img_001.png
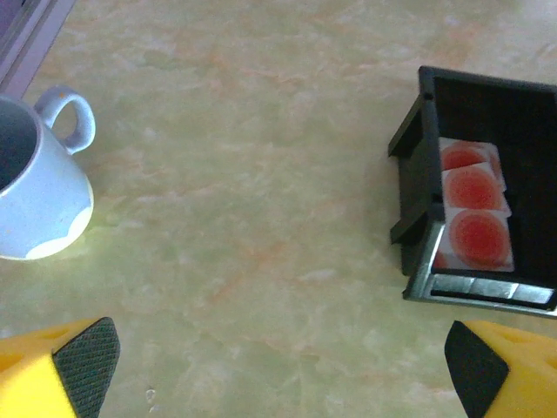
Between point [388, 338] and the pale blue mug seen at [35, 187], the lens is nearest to the pale blue mug seen at [35, 187].
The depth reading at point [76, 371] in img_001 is 7.6 centimeters.
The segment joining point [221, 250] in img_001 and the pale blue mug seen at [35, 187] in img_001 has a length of 13.4 centimeters.
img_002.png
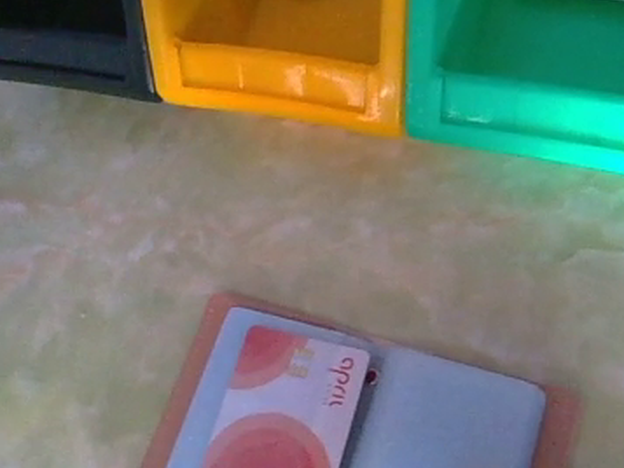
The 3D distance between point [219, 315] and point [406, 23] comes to 14.5 centimeters.
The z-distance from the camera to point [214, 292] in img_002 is 31.1 centimeters.
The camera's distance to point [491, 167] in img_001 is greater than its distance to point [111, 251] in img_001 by 4.7 centimeters.
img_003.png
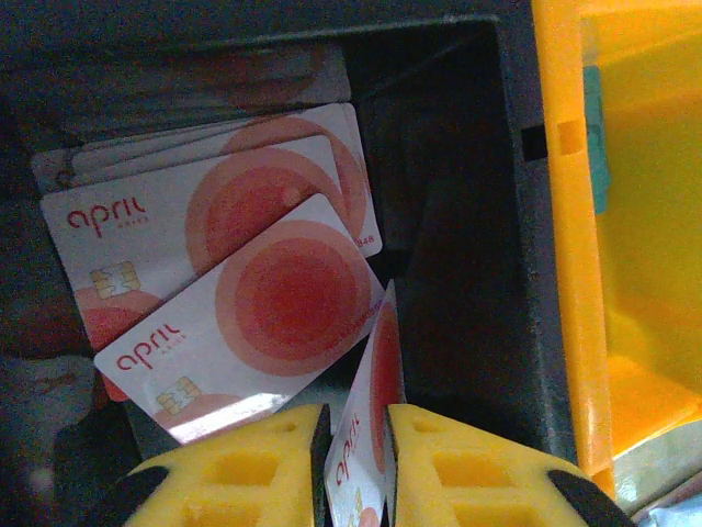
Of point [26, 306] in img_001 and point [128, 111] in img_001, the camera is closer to point [26, 306] in img_001.
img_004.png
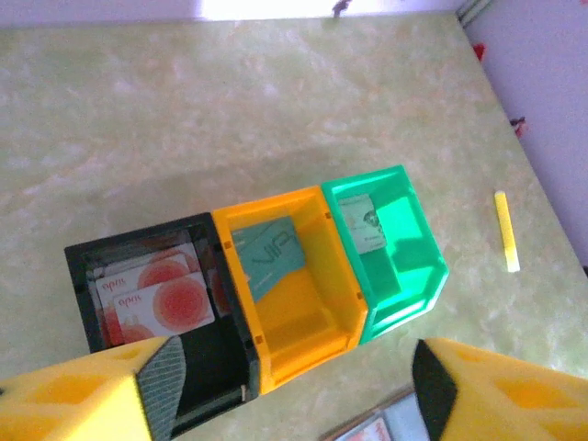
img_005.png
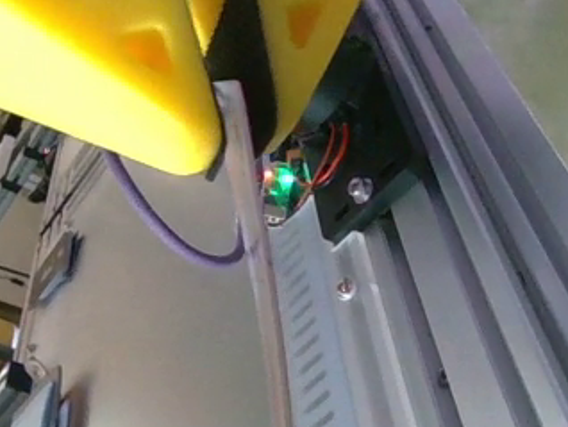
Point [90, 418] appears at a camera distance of 54.8 centimeters.
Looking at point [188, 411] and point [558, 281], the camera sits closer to point [558, 281].
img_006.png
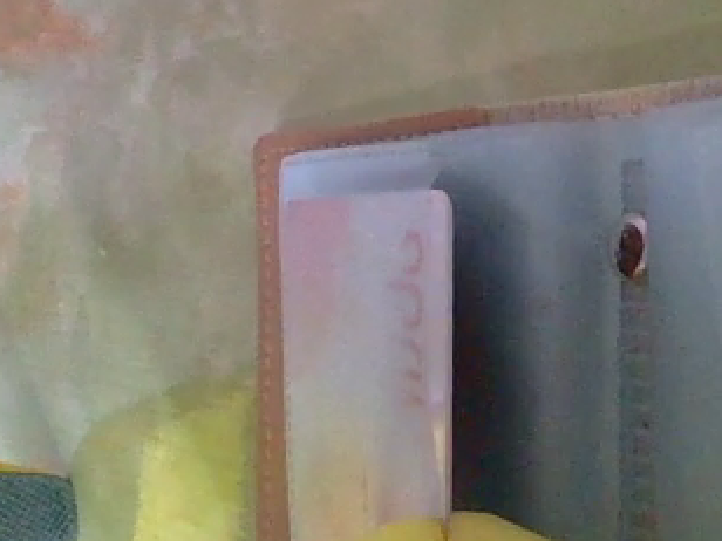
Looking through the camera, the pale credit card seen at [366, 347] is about 11.2 centimeters away.
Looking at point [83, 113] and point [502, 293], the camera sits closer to point [502, 293].
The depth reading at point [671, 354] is 9.1 centimeters.
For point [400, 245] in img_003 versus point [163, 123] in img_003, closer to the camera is point [163, 123] in img_003.
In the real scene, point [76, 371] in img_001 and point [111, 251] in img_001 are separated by 21.6 centimeters, point to point.
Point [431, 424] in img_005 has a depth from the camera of 27.2 centimeters.
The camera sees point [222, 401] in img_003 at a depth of 14.1 centimeters.
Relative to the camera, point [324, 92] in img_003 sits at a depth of 12.8 centimeters.
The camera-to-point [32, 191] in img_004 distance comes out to 35.0 centimeters.
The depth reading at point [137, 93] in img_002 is 33.5 centimeters.
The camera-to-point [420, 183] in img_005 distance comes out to 33.3 centimeters.
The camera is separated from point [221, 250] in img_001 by 28.0 centimeters.
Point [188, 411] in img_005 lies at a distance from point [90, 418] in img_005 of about 15.8 centimeters.
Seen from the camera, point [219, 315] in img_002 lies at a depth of 30.2 centimeters.
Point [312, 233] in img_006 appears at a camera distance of 12.1 centimeters.
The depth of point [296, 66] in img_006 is 15.0 centimeters.
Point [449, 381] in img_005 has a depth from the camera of 27.3 centimeters.
